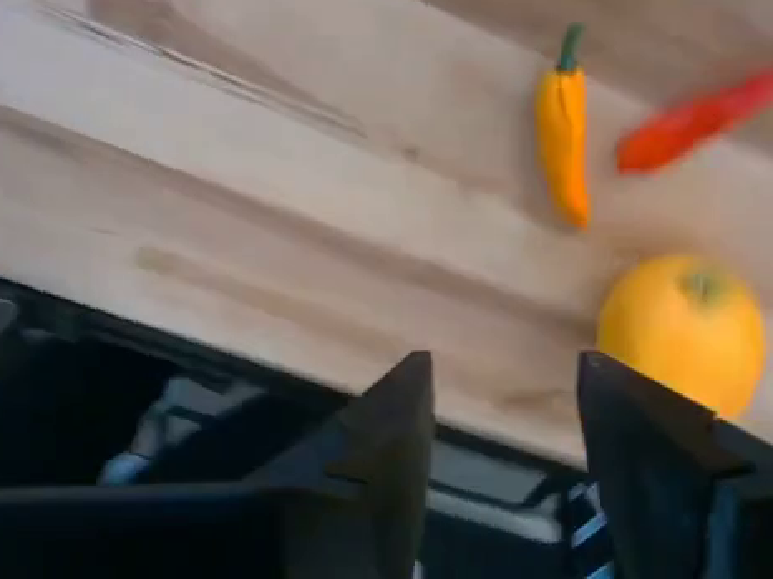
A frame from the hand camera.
**If the lemon were turned to face away from the small yellow-orange pepper seen at column 563, row 130, which way would it face in the image, right or left?**
right

**Suppose the lemon gets packed so it sits right over the small yellow-orange pepper seen at column 563, row 130. In the photo, does the lemon move right or left?**
left

